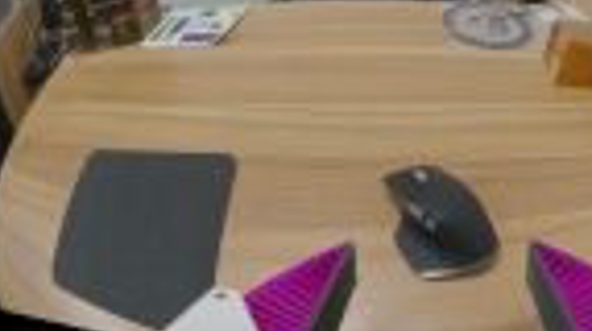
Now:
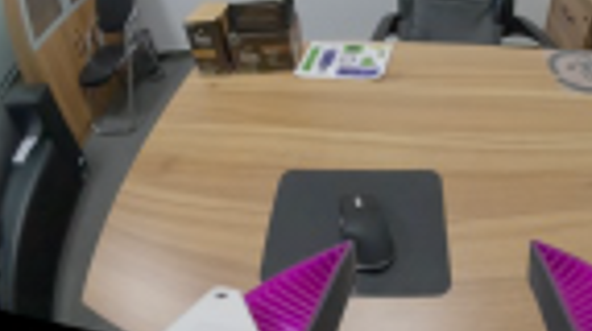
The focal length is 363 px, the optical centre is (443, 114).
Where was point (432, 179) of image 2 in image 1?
[227, 166]
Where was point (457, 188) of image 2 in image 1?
[253, 179]
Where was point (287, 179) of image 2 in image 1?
[91, 162]
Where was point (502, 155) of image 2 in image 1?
[335, 132]
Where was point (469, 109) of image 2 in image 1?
[310, 72]
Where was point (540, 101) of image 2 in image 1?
[417, 60]
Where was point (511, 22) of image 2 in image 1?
out of view
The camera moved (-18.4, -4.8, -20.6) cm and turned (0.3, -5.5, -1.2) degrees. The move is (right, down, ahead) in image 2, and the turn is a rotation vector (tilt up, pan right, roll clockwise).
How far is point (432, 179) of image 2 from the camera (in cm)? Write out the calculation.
Match in image 1: (227, 166)
Lens distortion: too large to triangulate
Estimated depth ≈ 56.0 cm
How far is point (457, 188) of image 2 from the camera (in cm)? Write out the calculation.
Match in image 1: (253, 179)
Lens distortion: too large to triangulate
Estimated depth ≈ 55.2 cm
